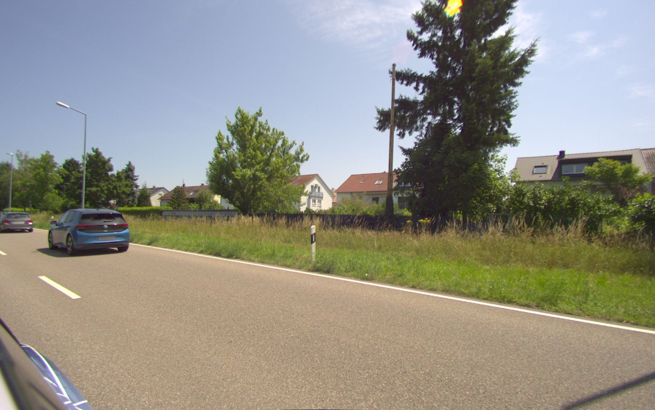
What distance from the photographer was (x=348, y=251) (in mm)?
11656

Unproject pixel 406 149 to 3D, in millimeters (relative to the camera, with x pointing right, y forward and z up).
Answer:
(5749, 23235, 3590)

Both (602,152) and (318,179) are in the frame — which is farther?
(318,179)

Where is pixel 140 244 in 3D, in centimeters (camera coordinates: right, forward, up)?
(-593, 1111, -128)

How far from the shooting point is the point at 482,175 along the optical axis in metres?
16.9

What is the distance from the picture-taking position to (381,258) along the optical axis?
32.7ft

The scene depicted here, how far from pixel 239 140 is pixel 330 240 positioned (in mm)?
20156

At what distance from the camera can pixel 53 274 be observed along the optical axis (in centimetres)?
809

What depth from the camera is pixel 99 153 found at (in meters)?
47.1

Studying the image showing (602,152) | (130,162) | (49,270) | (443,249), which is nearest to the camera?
(49,270)

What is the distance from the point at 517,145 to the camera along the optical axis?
19.3 meters

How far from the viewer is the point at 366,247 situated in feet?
39.5

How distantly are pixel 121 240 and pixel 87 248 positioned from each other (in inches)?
41.5

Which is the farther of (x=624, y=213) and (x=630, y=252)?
(x=624, y=213)

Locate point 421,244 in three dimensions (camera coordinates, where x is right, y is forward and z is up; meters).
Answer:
(3.21, 11.10, -1.30)

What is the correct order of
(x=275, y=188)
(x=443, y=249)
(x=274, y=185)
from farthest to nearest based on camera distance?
(x=274, y=185) > (x=275, y=188) > (x=443, y=249)

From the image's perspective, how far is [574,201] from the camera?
14.7 metres

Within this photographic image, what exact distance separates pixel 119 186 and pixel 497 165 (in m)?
48.2

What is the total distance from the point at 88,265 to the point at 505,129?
23767 mm

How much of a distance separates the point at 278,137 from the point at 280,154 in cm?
321

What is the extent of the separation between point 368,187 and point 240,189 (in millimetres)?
30366

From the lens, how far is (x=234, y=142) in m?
32.4

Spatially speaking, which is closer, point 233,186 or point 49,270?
point 49,270
